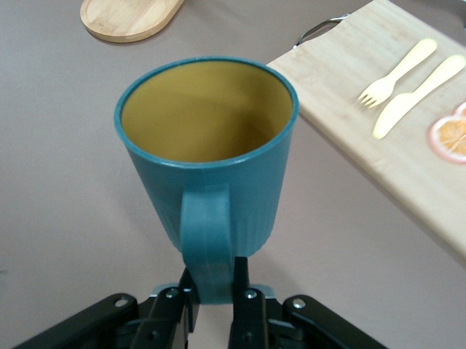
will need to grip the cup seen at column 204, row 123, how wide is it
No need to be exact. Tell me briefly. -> Approximately 68 millimetres.
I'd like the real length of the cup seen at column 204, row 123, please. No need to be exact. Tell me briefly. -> I'd say 109 millimetres.
